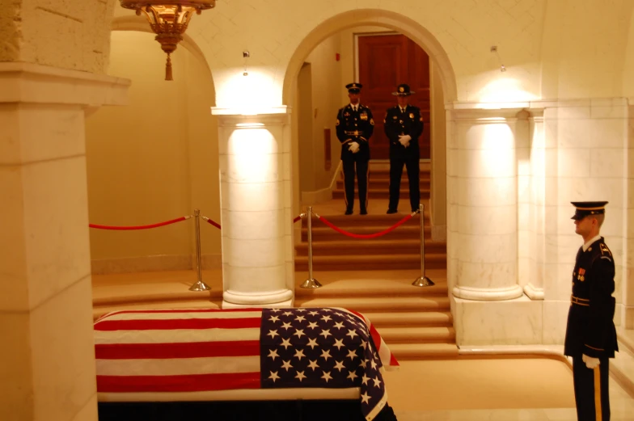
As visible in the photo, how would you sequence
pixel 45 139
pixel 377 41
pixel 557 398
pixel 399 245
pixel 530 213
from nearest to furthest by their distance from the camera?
pixel 45 139, pixel 557 398, pixel 530 213, pixel 399 245, pixel 377 41

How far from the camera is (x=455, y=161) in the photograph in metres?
9.60

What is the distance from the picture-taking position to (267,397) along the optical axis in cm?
629

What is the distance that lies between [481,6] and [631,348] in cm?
407

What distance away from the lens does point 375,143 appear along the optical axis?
1664cm

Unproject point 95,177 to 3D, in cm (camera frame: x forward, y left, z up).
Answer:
(1199, 322, 48)

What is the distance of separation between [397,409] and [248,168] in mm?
3307

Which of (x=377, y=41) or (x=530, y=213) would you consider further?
(x=377, y=41)

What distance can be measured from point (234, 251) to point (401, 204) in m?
5.14

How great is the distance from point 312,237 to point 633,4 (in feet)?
18.1

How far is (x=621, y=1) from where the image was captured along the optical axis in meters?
8.85

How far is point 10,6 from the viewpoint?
2.70 metres

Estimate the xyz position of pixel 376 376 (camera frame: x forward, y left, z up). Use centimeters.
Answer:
(625, -45, -126)

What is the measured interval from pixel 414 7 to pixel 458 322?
363cm

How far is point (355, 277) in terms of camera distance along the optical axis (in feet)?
36.3

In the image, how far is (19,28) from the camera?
2.72m

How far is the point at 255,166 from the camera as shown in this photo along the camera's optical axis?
9.52m

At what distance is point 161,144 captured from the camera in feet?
39.4

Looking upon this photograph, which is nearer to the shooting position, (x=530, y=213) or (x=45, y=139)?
(x=45, y=139)

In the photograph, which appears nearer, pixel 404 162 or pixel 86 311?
pixel 86 311

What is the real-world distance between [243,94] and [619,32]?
4.21 metres

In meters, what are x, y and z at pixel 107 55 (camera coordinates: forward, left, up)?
(3.44, 0.88, 0.65)

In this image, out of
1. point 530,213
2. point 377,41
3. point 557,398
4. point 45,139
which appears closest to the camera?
point 45,139
